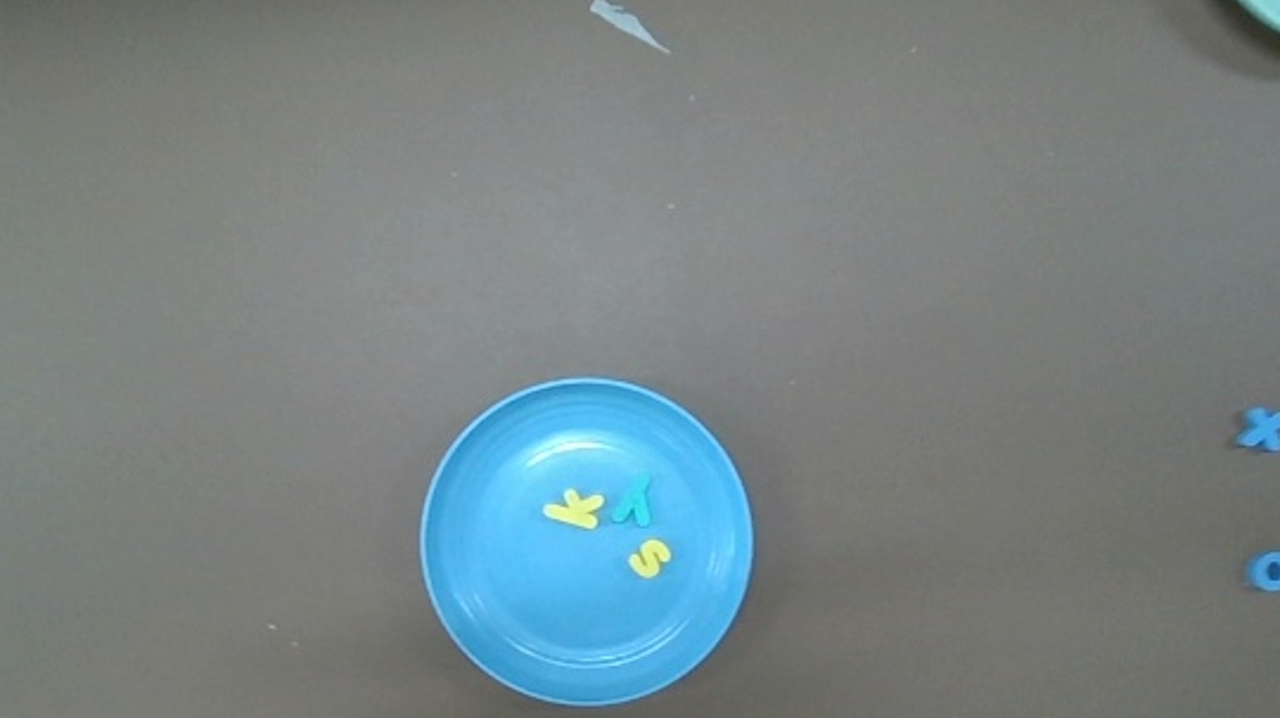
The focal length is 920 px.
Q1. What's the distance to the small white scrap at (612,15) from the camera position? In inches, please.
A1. about 21.5 in

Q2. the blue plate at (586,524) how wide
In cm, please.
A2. about 19.7 cm

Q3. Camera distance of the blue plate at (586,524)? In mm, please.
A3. about 562 mm

